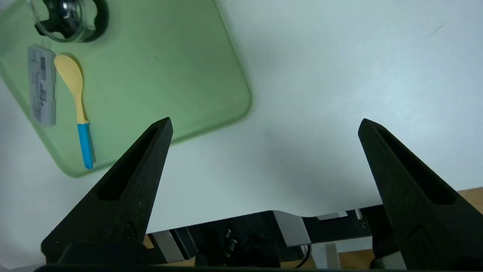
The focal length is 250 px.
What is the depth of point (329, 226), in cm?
46.2
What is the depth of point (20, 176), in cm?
48.2
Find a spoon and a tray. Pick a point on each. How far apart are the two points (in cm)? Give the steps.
Spoon: at (68, 68), depth ~ 35.7 cm
Tray: at (161, 69), depth ~ 32.9 cm
Difference across the image ~ 14.8 cm
Depth difference = 35.7 - 32.9 = 2.8 cm
Straight-line distance = sqrt(difference across the image**2 + depth difference**2) = sqrt(14.8**2 + 2.8**2) = 15.1 cm
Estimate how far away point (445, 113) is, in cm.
26.5
